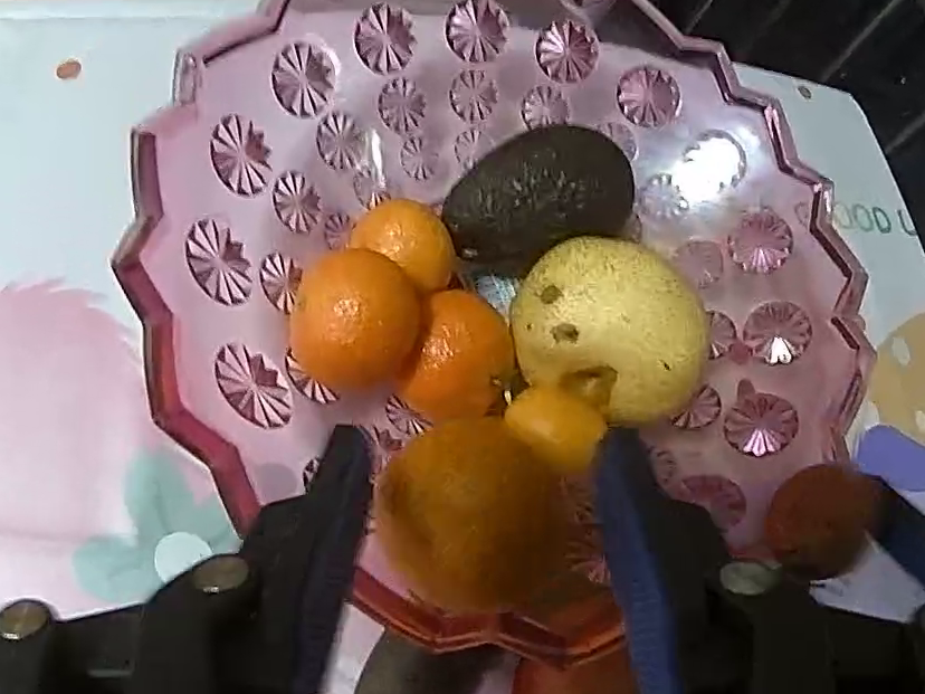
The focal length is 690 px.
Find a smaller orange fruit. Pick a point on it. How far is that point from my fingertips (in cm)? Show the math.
Where the fingertips would meet: at (473, 453), depth ≈ 13.1 cm
Smaller orange fruit: at (456, 376), depth ≈ 22.3 cm
Ahead = object depth - fingertip depth = 22.3 - 13.1 = 9.2 cm
Right of the fingertips ≈ -0.6 cm
Down from the fingertips ≈ -0.2 cm
Straight-line distance = √(ahead² + right² + down²) = √(9.2² + (-0.6)² + (-0.2)²) = 9.2 cm
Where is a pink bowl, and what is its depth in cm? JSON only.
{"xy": [381, 73], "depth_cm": 27.8}
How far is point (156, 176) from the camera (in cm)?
19.4
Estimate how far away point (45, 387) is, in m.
0.215
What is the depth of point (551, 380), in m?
0.236
